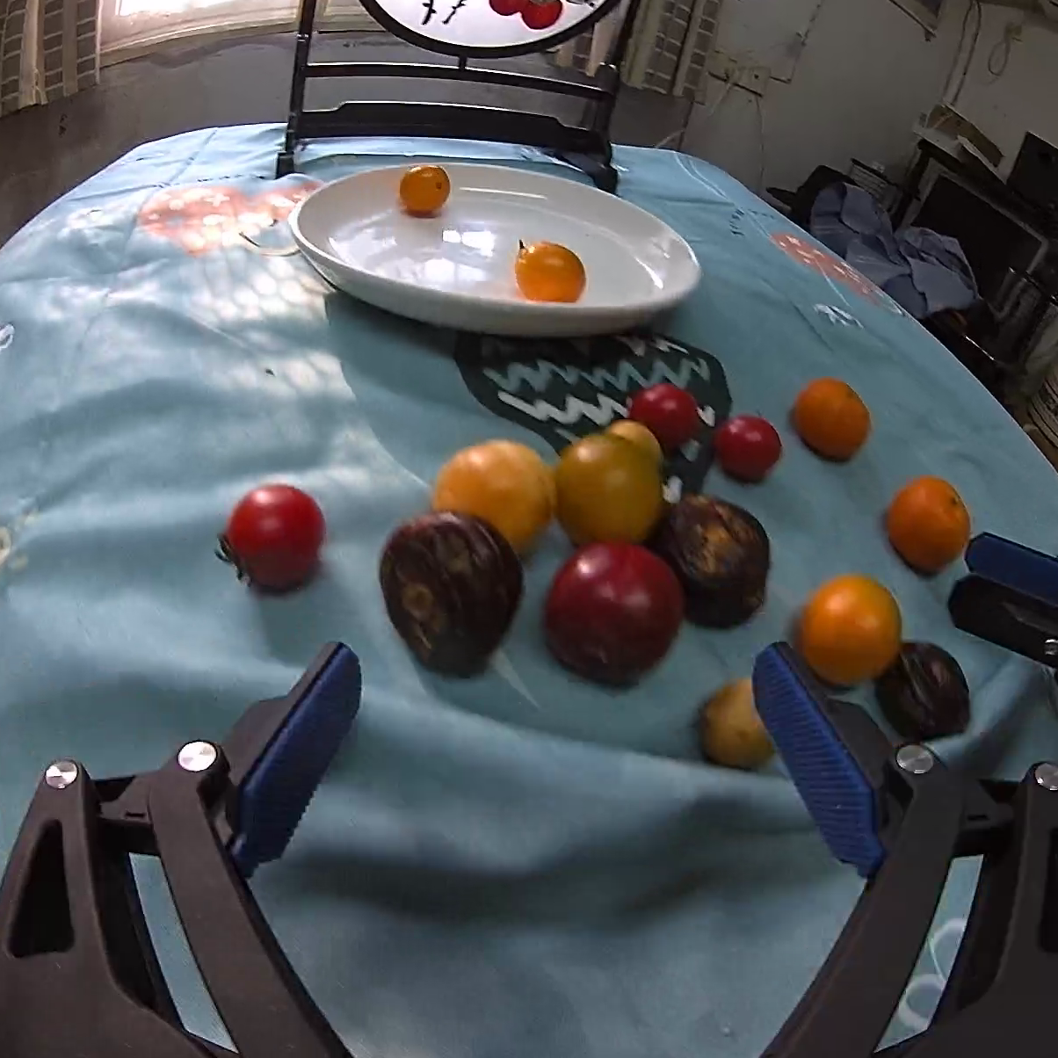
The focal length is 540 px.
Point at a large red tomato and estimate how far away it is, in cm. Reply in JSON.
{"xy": [612, 613], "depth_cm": 13.5}
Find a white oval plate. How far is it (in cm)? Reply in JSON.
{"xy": [626, 231], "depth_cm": 36.9}
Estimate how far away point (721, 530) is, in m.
0.17
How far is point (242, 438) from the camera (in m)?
0.18
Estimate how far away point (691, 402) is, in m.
0.22
